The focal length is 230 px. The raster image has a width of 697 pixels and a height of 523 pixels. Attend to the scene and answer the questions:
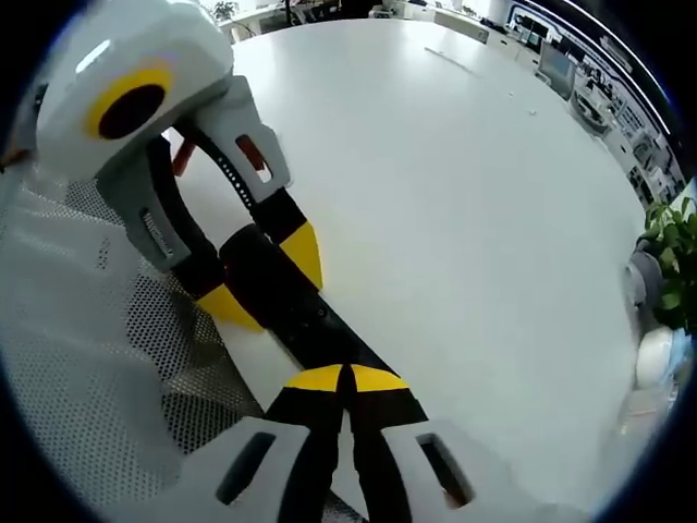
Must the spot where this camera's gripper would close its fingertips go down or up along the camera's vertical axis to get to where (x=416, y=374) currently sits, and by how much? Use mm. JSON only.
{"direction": "down", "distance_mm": 19}

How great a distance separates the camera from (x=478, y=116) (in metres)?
0.23

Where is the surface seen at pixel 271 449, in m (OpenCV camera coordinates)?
(-0.020, 0.050, 0.044)

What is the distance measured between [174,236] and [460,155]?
0.830ft

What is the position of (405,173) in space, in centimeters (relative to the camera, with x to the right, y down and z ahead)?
(5.3, -7.9, 19.0)

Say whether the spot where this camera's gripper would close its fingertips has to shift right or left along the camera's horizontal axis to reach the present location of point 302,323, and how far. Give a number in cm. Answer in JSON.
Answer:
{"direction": "left", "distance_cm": 3.8}

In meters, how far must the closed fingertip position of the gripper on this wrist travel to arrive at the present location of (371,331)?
0.02

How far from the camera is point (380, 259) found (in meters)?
0.16

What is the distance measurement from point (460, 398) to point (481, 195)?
176 mm

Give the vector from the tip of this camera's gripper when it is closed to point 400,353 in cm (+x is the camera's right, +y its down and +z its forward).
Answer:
(2.4, 0.5, 1.3)

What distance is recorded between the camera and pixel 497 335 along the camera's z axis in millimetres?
142

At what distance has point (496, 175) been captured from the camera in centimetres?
19.4

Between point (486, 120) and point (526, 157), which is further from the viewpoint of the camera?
point (486, 120)

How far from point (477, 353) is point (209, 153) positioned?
207 millimetres

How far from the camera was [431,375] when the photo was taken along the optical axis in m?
0.13

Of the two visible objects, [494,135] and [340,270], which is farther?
[494,135]

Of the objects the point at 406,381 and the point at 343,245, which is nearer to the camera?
the point at 406,381

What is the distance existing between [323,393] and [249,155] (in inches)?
4.42

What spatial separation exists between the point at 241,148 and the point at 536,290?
0.793ft

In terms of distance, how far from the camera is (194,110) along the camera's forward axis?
0.07 m

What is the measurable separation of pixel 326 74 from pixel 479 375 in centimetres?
41.5

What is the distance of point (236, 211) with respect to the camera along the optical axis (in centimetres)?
17.7

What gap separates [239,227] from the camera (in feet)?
0.56

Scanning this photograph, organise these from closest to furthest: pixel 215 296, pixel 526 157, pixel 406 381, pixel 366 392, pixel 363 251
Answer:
pixel 366 392, pixel 215 296, pixel 406 381, pixel 363 251, pixel 526 157

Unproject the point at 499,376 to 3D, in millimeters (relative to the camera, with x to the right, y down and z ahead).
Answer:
(116, 87, 131)

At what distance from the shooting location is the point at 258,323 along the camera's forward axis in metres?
0.13

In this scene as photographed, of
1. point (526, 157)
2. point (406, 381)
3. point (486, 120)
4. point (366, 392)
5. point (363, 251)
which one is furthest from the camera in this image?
point (486, 120)
